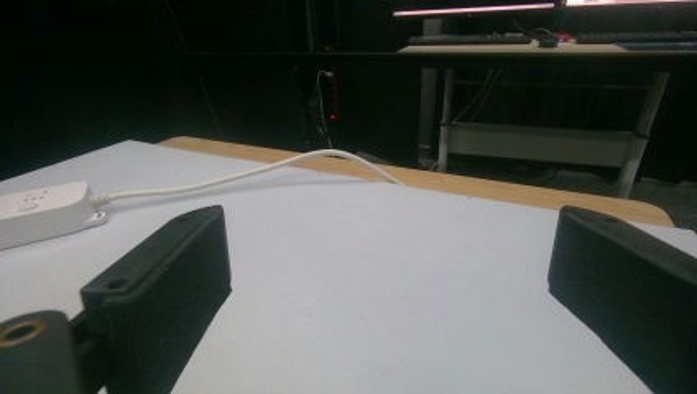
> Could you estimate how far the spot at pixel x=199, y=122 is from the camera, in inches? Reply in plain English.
The spot at pixel x=199, y=122 is at a depth of 63.7 in.
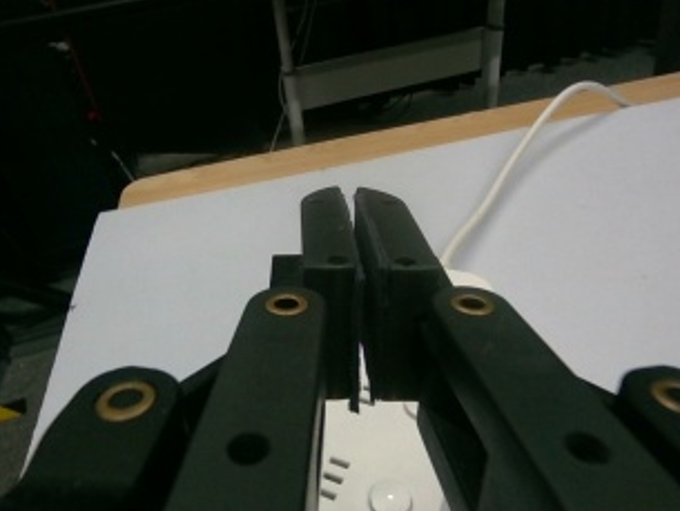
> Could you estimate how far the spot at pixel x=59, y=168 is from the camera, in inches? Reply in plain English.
The spot at pixel x=59, y=168 is at a depth of 52.0 in.
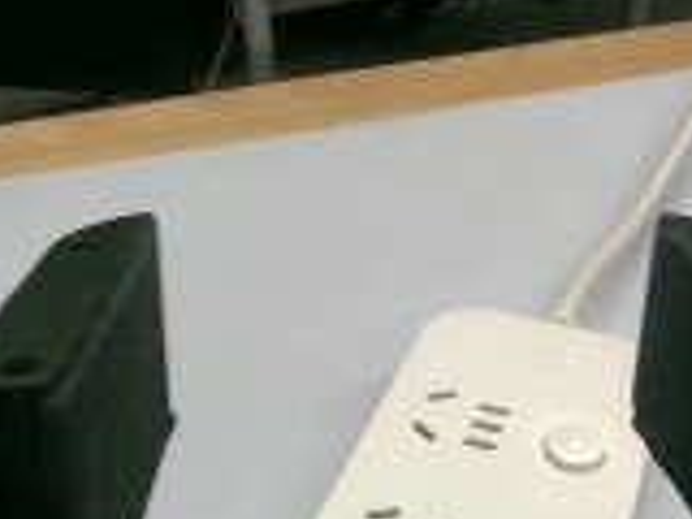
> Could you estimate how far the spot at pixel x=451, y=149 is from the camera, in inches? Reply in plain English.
The spot at pixel x=451, y=149 is at a depth of 16.9 in.
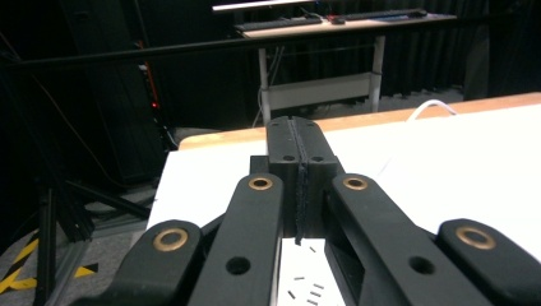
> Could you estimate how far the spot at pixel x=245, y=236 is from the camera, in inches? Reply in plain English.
The spot at pixel x=245, y=236 is at a depth of 2.3 in.
